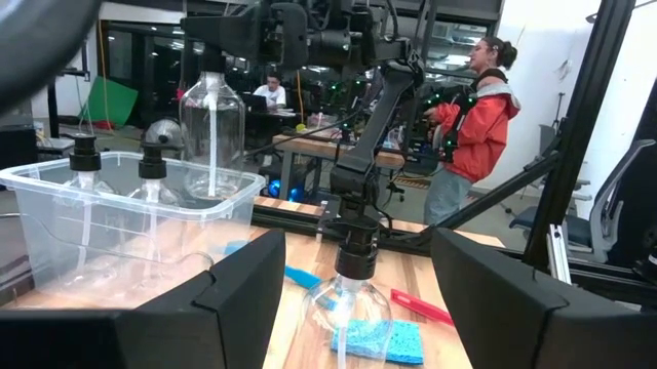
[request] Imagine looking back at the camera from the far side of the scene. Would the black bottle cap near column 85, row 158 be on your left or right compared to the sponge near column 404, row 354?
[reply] Right.
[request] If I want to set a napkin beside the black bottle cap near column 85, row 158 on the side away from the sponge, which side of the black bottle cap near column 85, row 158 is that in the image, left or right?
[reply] Left.
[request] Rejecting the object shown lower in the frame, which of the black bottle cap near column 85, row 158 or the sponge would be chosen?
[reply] The black bottle cap.
